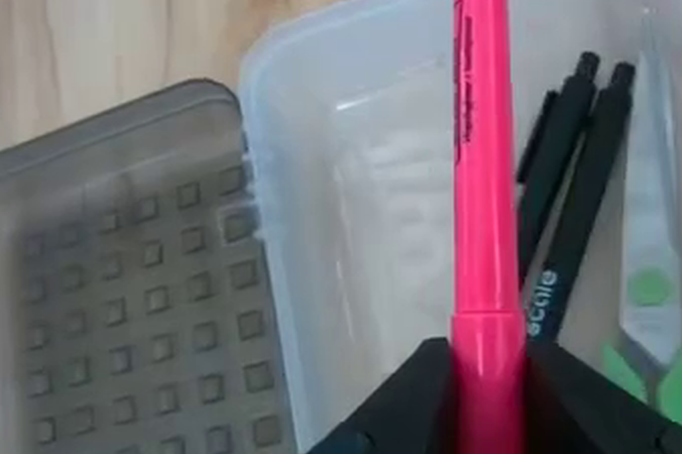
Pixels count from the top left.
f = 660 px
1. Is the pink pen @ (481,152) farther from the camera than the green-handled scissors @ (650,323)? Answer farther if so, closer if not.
Closer
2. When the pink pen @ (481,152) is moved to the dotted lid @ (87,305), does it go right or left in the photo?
Left
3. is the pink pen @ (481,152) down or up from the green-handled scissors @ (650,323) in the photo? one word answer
Up
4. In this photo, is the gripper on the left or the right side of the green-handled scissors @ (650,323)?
Left
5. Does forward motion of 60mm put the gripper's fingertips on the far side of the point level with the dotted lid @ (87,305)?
No
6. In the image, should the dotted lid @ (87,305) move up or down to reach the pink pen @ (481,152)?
Up
